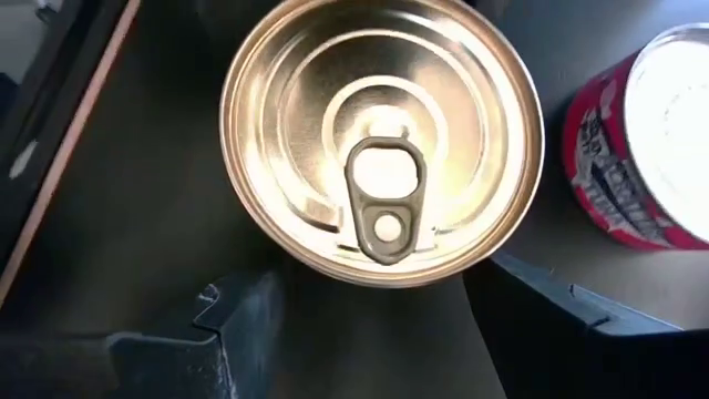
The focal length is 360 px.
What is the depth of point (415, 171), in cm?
9.6
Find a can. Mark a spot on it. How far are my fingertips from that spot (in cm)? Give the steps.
Where the fingertips would meet: at (389, 261), depth: about 10.9 cm
Can: at (380, 114), depth: about 9.9 cm
Forward = object depth - fingertip depth = 9.9 - 10.9 = -1.0 cm
Right of the fingertips: about -0.3 cm
Down from the fingertips: about -4.2 cm
Distance = sqrt(forward^2 + right^2 + down^2) = sqrt((-1.0)^2 + (-0.3)^2 + (-4.2)^2) = 4.3 cm
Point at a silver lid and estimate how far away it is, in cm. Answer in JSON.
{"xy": [668, 82], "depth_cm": 13.8}
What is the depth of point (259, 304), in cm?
7.4
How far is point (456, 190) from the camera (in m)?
0.099
